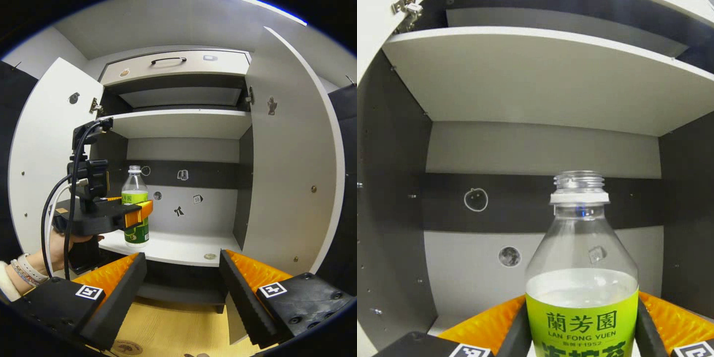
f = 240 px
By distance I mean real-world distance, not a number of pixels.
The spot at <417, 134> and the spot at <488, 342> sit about 36.7 centimeters from each other.
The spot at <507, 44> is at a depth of 21.6 centimeters.
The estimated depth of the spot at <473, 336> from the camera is 8.6 centimeters.
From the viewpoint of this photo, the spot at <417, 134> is 35.6 centimeters away.
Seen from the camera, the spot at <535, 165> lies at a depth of 43.0 centimeters.
